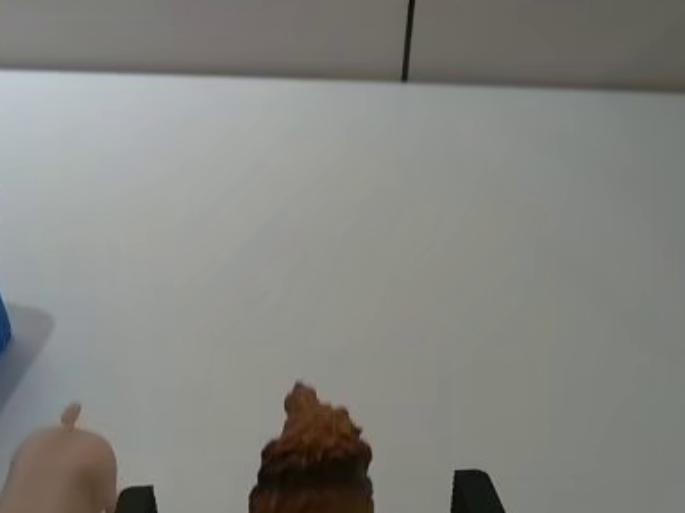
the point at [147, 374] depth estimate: 290 mm
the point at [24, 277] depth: 336 mm
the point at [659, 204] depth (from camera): 406 mm
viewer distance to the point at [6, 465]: 247 mm
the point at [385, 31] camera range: 508 mm
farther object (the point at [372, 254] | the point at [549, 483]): the point at [372, 254]
